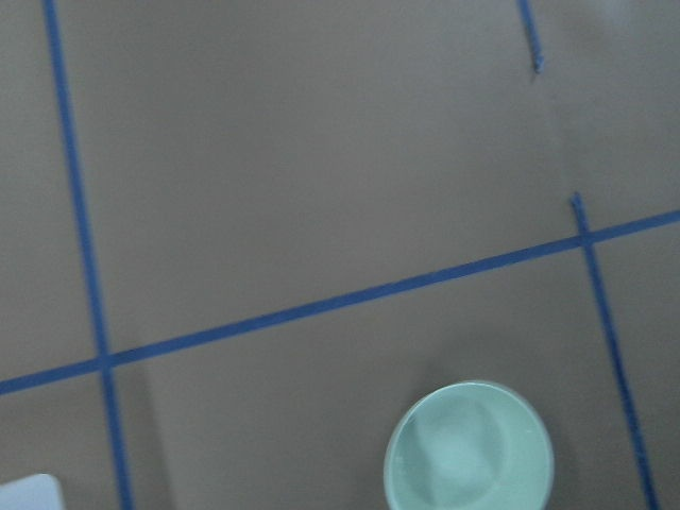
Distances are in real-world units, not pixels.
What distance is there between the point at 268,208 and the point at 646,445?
36.7 centimetres

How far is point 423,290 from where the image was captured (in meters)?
0.408

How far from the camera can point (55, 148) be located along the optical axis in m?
0.405

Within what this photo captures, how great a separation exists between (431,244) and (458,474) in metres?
0.185

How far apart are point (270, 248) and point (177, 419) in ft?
0.502

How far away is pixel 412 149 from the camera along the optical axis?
419 mm

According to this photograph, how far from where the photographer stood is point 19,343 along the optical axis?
1.275 ft

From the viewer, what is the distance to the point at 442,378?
0.403 meters

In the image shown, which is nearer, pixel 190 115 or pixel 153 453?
pixel 153 453

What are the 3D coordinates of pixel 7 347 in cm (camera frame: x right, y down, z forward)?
(-26.2, 7.1, 38.8)

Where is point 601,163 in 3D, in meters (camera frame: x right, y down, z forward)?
(0.225, -0.082, 0.425)

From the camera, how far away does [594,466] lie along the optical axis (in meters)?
0.401

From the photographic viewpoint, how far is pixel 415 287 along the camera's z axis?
0.408 m

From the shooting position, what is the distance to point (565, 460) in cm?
40.1

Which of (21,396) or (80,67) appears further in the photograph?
(80,67)

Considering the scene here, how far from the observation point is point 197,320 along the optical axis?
39.7 cm

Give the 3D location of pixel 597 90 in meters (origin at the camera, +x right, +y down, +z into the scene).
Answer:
(0.225, -0.146, 0.431)

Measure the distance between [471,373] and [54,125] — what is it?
0.398 meters

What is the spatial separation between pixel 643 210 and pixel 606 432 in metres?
0.190

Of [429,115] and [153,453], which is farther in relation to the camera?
[429,115]

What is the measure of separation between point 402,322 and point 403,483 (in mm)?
126
